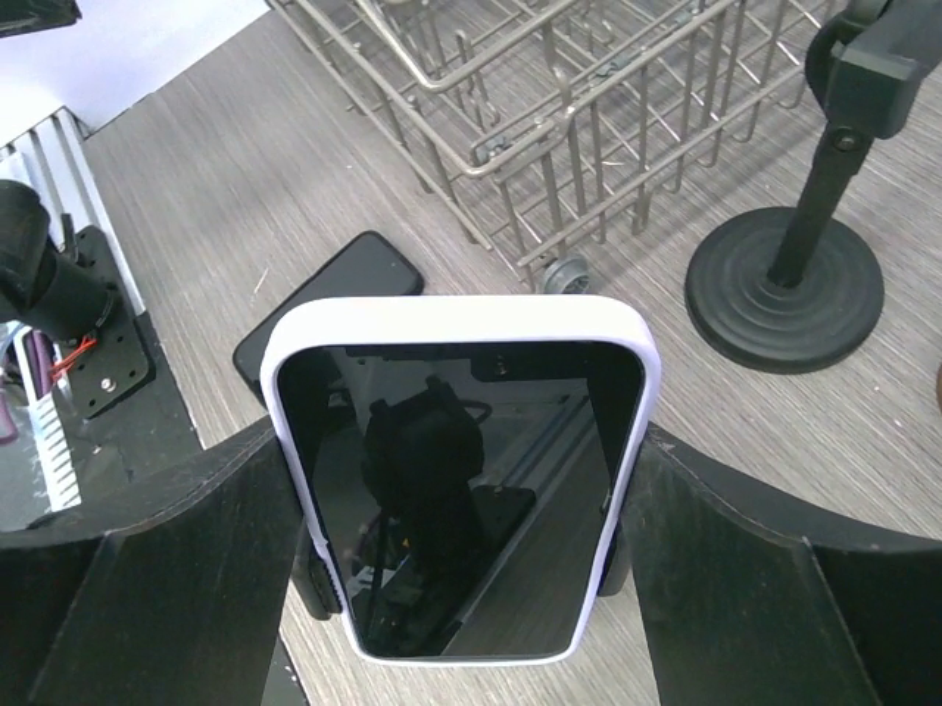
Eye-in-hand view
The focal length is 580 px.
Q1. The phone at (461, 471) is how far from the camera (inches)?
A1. 5.0

